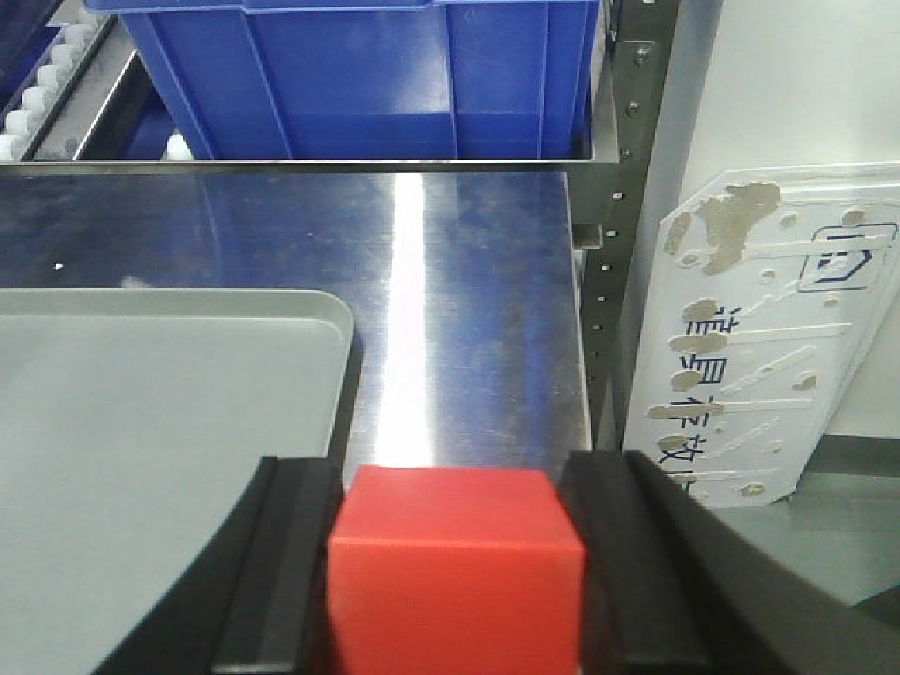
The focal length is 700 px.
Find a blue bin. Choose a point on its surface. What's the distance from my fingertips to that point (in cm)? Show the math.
Where the fingertips would meet: pixel (451, 485), depth ≈ 12.0 cm
Blue bin: pixel (260, 78), depth ≈ 49.2 cm
Forward = object depth − fingertip depth = 49.2 − 12.0 = 37.2 cm
Right of the fingertips ≈ -13.3 cm
Down from the fingertips ≈ -19.4 cm
Straight-line distance = √(forward² + right² + down²) = √(37.2² + (-13.3)² + (-19.4)²) = 44.0 cm
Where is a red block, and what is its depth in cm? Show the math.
Position in the image: (457, 563)
Edges: (329, 570), (582, 570)
Span in pixels = 582 − 329 = 253 px
Physical span ≈ 3.1 cm
Distance from the camera = focal length × physical span / span in pixels = 700 × 3.1 / 253 = 8.6 cm
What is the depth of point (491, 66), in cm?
47.5
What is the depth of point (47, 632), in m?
0.285
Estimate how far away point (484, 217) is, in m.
0.469
